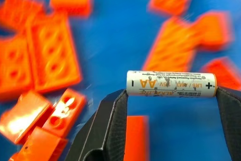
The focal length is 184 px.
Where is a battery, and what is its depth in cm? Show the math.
Position in the image: (171, 83)
Opposite edges: (126, 82), (216, 85)
Size in the image = sqrt((216 - 126)^2 + (85 - 82)^2) = 90 px
True size ≈ 4.9 cm
Depth = focal length * true size / size in the image = 184 * 4.9 / 90 = 10.0 cm
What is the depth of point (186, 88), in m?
0.098
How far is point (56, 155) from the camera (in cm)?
10.3
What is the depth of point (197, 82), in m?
0.098
